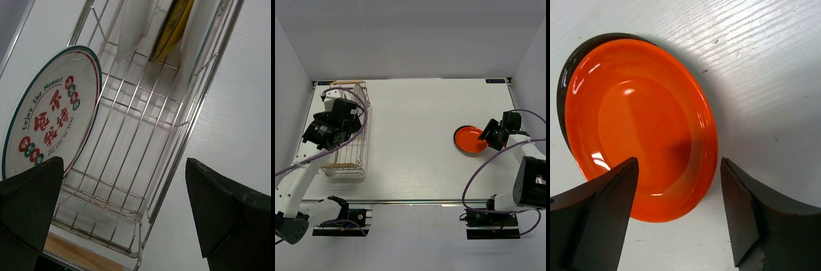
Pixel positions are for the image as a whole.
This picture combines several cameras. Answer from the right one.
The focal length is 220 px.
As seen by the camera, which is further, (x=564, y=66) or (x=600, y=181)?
(x=564, y=66)

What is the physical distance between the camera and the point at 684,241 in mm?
234

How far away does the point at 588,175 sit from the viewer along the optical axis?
0.723ft

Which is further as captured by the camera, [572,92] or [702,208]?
[702,208]

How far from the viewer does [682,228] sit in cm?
22.9

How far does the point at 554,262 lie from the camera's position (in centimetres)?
6.4

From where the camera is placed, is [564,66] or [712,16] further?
[564,66]

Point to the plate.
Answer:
(638, 125)

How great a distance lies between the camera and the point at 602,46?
16.2 cm

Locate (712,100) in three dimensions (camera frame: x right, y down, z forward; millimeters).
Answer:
(21, -27, 172)

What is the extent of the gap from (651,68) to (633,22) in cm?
4.2

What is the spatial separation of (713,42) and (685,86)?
0.037 m

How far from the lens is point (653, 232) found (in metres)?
0.247

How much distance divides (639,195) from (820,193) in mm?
154

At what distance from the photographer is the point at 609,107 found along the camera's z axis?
0.652ft

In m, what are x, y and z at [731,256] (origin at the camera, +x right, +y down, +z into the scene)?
(0.046, 0.121, 0.217)

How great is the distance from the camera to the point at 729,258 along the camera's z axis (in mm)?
220

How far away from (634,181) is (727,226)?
111 mm
